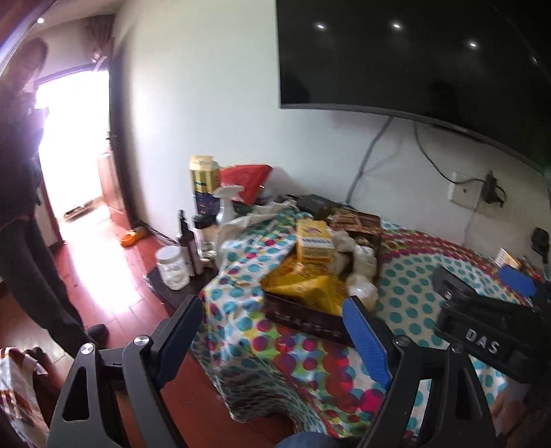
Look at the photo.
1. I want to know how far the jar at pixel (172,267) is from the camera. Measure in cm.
It's 51.6 cm away.
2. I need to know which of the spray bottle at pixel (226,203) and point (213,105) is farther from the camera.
point (213,105)
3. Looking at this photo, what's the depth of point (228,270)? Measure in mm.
Looks like 393 mm.
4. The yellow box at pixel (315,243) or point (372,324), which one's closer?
Point (372,324) is nearer.
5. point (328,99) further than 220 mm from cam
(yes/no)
yes
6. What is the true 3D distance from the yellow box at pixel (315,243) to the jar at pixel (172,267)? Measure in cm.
Around 39.3 cm.
